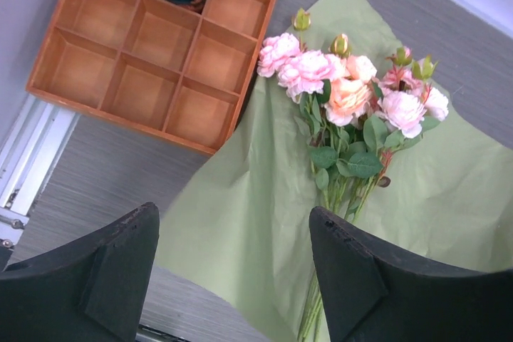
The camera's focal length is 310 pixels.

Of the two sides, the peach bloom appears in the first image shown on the right.
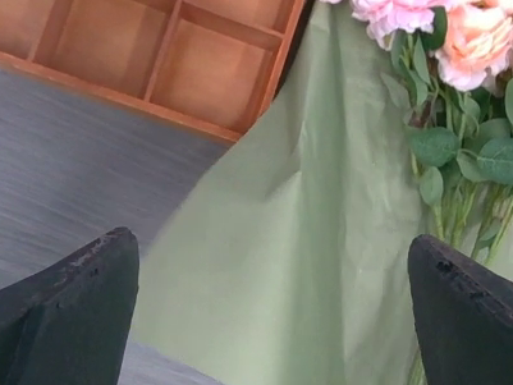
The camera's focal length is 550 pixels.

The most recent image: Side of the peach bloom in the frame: right.
